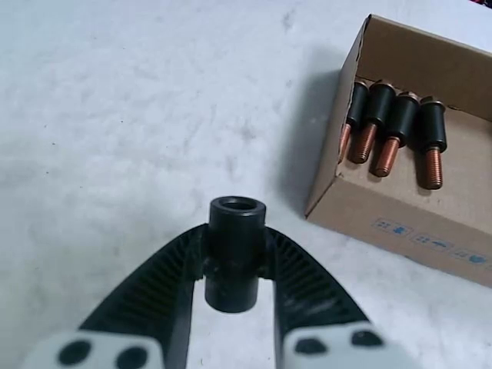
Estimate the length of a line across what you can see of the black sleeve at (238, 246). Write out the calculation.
Physical span ≈ 4.4 cm
Endpoints: (238, 196), (238, 312)
Span in pixels = 312 − 196 = 116 px
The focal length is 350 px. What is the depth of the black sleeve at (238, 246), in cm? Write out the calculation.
Depth = focal length × physical span ÷ span in pixels = 350 × 4.4 ÷ 116 = 13.3 cm
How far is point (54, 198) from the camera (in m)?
0.199
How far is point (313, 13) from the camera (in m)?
0.328
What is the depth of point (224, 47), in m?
0.285
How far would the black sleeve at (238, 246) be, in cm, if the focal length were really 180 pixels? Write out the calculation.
Depth = focal length × physical span ÷ span in pixels = 180 × 4.4 ÷ 116 = 6.8 cm
